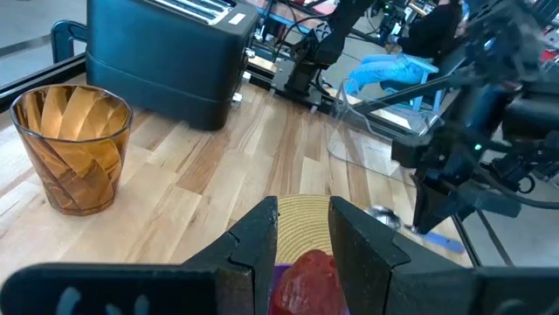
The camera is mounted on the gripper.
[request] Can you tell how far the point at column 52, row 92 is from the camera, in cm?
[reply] Roughly 27.1 centimeters from the viewpoint.
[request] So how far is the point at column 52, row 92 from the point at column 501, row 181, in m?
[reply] Best guess: 0.954 meters.
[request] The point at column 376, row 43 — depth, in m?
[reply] About 1.737 meters.
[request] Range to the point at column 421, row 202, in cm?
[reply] Around 39.3 centimeters.
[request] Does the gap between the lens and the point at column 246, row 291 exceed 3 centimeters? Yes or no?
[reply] Yes
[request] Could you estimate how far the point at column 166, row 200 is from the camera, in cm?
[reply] It's about 35.9 centimeters away.
